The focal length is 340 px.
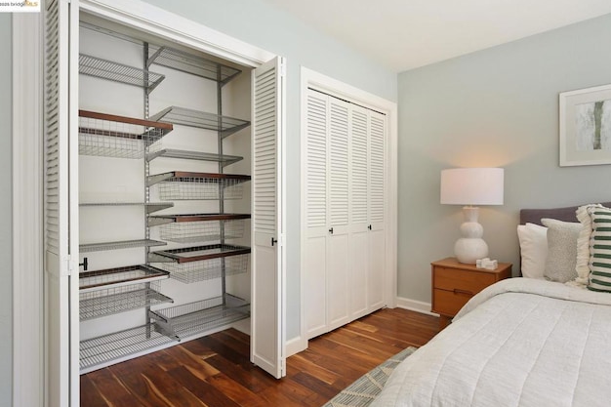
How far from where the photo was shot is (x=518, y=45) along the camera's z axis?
2.97 metres

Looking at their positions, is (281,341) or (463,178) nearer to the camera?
(281,341)

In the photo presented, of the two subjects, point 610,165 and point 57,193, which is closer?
point 57,193

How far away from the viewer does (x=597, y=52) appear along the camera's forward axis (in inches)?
103

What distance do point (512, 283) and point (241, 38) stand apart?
2.30m

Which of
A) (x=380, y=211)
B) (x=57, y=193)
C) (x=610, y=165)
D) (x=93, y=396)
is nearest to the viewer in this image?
(x=57, y=193)

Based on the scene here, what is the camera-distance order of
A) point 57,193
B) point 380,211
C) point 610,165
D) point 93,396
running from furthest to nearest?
point 380,211
point 610,165
point 93,396
point 57,193

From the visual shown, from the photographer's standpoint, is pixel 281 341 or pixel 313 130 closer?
pixel 281 341

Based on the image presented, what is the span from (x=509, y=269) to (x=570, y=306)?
132 centimetres

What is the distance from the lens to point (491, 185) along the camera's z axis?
8.94 ft

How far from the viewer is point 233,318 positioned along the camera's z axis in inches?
116

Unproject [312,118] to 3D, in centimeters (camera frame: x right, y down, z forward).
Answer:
(6, -72, 292)

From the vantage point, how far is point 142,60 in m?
2.69

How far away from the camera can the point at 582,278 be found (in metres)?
1.92

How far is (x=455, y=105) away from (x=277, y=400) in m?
3.00

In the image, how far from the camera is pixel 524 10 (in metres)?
2.51

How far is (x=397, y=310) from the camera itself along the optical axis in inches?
143

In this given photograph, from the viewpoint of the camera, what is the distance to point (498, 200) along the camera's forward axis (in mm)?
2755

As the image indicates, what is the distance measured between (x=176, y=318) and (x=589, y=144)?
351 cm

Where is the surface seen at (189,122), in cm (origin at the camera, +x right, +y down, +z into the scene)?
(-99, -69, 292)

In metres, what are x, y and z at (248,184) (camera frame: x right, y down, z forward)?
(-0.51, -0.17, 3.05)

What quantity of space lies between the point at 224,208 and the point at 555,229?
2564 mm

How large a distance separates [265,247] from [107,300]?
120 centimetres
